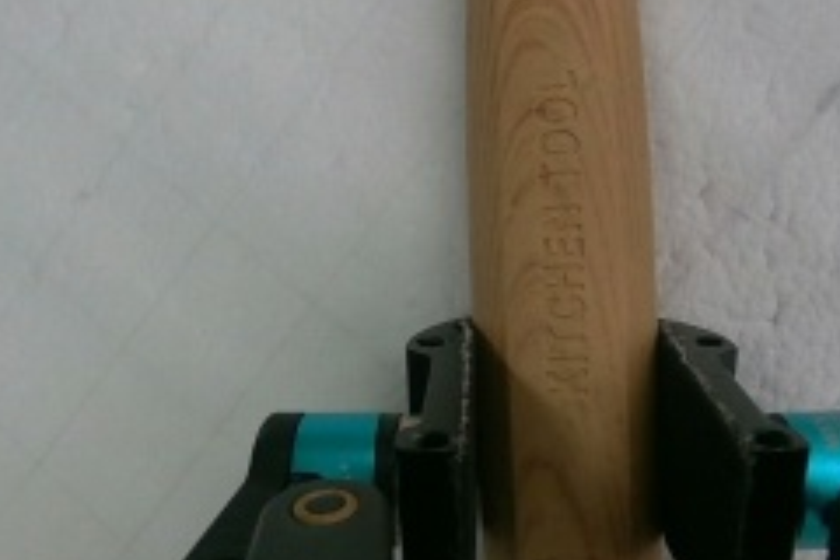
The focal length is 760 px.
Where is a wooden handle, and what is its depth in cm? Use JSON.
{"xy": [561, 169], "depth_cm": 9.6}
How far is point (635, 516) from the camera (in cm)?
8.4
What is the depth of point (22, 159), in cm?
12.0
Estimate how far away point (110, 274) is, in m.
0.119
